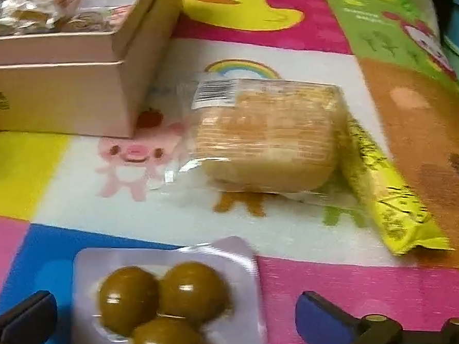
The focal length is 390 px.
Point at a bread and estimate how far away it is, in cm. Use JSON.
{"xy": [273, 140], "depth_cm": 17.0}
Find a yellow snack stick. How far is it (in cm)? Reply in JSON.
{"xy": [405, 222], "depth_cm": 15.4}
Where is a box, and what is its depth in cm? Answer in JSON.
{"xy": [53, 83], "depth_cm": 19.6}
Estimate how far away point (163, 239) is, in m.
0.178
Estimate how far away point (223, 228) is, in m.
0.181
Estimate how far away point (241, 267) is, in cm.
16.5
